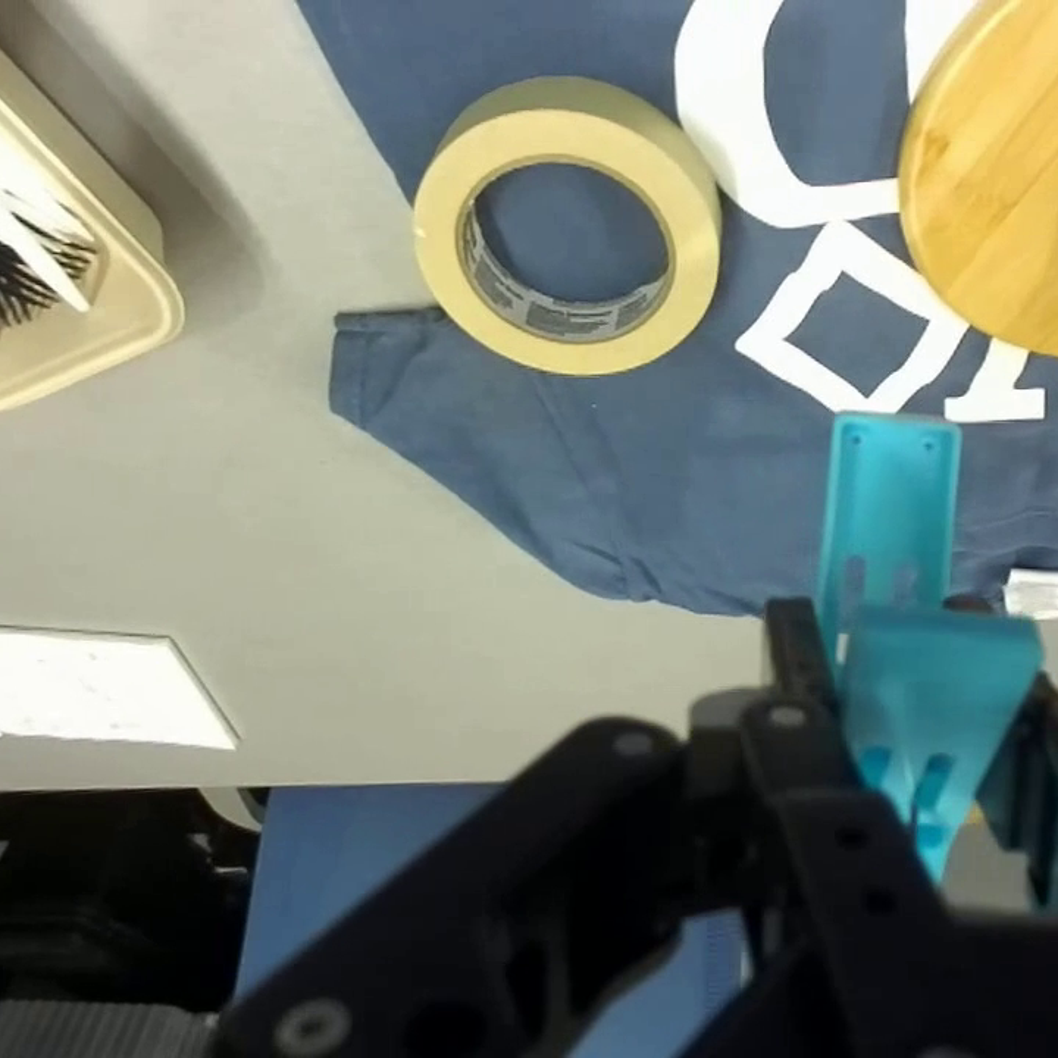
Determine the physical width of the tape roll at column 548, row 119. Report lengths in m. 0.112 metres.
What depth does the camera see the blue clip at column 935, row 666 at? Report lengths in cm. 13.9 centimetres.
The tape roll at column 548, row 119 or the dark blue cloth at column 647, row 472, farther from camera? The dark blue cloth.
